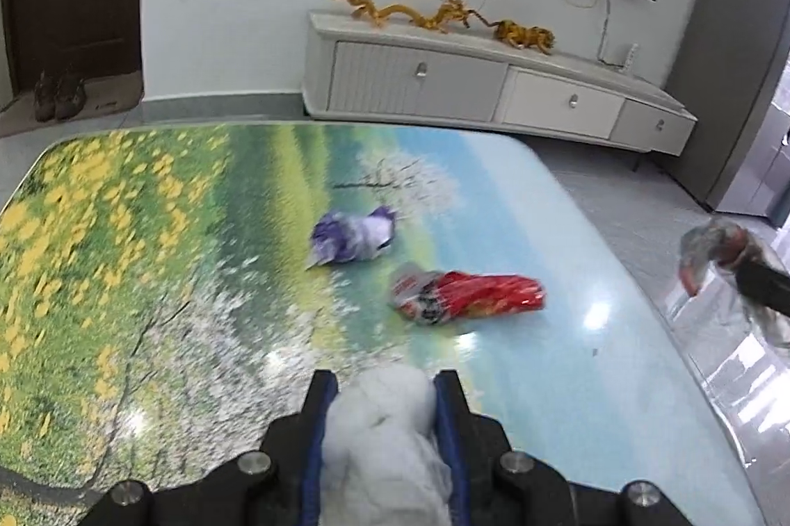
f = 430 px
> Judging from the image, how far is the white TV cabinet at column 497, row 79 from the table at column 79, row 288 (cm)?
138.9 centimeters
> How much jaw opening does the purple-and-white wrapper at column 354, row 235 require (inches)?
1.3 inches
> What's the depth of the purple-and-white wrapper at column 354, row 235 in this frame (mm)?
286 millimeters
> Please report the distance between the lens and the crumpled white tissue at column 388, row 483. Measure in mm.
89 millimeters
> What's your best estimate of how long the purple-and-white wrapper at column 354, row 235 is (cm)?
6.1 centimeters
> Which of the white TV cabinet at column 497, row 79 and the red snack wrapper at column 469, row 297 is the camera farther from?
the white TV cabinet
